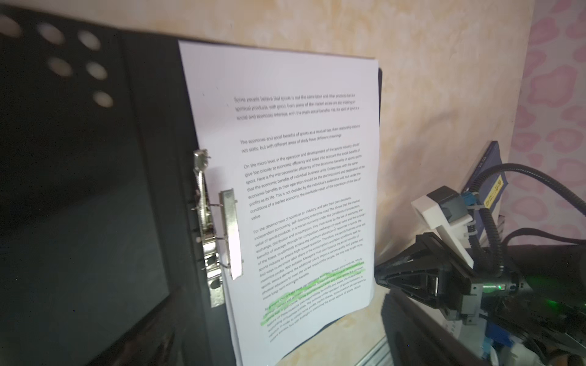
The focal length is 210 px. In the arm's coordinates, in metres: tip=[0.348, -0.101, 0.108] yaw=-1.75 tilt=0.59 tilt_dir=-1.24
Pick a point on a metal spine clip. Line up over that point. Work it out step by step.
Metal spine clip: at (208, 235)
Where the gripper would land: (233, 235)
Gap right in the picture ≈ -0.014 m
Gap up in the picture ≈ -0.006 m
Picture right, in the arm's axes = (cos(yaw), sin(yaw)) = (cos(-1.75), sin(-1.75)) = (-0.178, -0.984)
Picture up, in the arm's axes = (-sin(yaw), cos(yaw)) = (0.984, -0.178)
Move = gap right × picture right + gap up × picture up = -0.014 × (-0.178, -0.984) + (-0.006) × (0.984, -0.178) = (-0.003, 0.015) m
New position = tip + move = (0.348, -0.101) + (-0.003, 0.015) = (0.345, -0.086) m
Length of the move = √((-0.003)² + 0.015²) = 0.015 m
Lined up before moving (within 0.02 m)? 0.015 < 0.02, so yes
